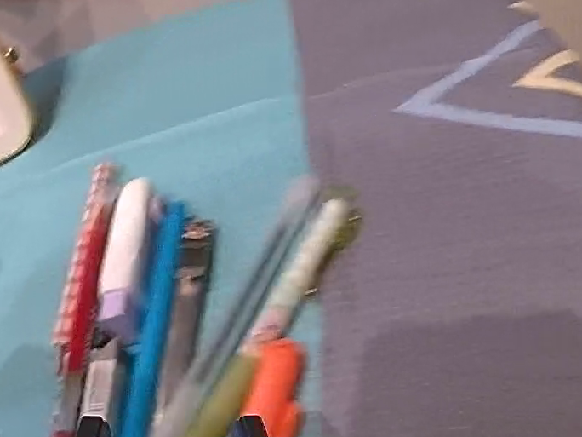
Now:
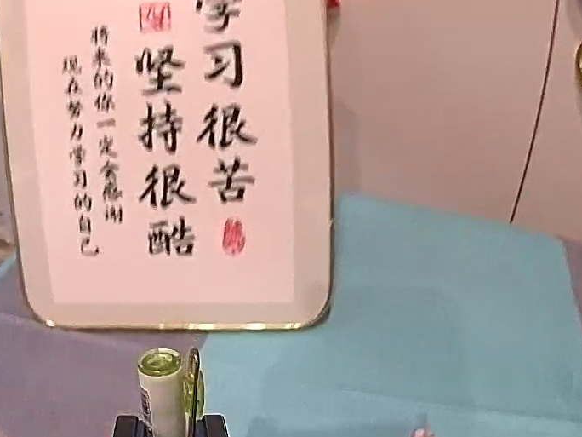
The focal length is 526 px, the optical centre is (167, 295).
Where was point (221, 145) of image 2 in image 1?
out of view
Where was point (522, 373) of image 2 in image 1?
[213, 91]
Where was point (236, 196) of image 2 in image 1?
out of view
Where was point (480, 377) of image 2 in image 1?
[167, 112]
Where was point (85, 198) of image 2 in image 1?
out of view
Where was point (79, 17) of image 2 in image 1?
out of view
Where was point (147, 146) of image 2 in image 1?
out of view
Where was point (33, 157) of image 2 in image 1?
out of view
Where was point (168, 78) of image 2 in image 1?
out of view
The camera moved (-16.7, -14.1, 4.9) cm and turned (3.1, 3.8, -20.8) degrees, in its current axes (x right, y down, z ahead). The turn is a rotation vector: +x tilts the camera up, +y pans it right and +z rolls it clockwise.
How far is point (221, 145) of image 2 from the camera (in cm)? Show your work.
Same point in image 1: out of view, so can't triangulate
Estimated depth ≈ 28.3 cm
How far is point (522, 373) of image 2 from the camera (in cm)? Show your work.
Same point in image 1: (213, 91)
Lens distortion: too large to triangulate
Estimated depth ≈ 26.3 cm
